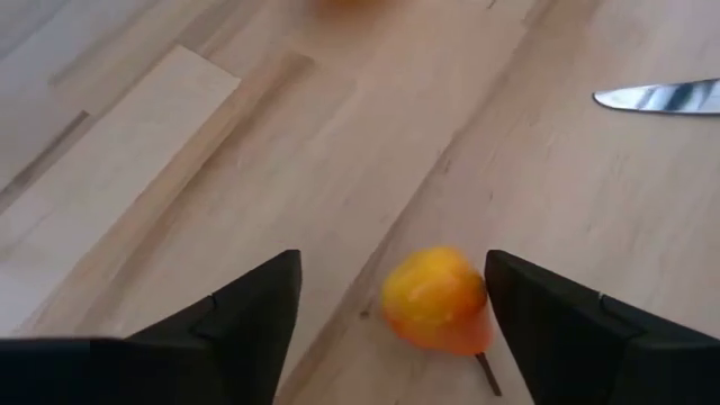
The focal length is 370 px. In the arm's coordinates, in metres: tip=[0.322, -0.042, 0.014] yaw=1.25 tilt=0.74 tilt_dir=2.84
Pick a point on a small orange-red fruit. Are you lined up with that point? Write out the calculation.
Small orange-red fruit: at (438, 298)
Spot straight below the gripper: (396, 270)
Error right in the picture ≈ 0.011 m
Error up in the picture ≈ -0.009 m
Picture right, in the arm's axes = (cos(yaw), sin(yaw)) = (cos(1.25), sin(1.25)) = (0.315, 0.949)
Picture up, in the arm's axes = (-sin(yaw), cos(yaw)) = (-0.949, 0.315)
Move = error right × picture right + error up × picture up = 0.011 × (0.315, 0.949) + (-0.009) × (-0.949, 0.315) = (0.012, 0.008) m
Target = tip + move = (0.322, -0.042) + (0.012, 0.008) = (0.334, -0.034) m
Distance to move = √(0.012² + 0.008²) = 0.014 m
Lined up (within 0.02 m)? 0.014 < 0.02, so yes
